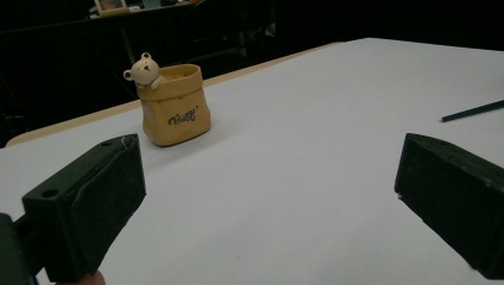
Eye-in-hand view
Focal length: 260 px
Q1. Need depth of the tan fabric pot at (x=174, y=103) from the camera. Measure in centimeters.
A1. ~28.9 centimeters

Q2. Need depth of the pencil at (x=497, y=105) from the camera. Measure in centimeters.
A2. ~30.5 centimeters

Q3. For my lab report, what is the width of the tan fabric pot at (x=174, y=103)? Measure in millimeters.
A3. ~70 millimeters

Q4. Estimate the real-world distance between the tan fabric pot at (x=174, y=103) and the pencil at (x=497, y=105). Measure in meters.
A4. ~0.380 meters

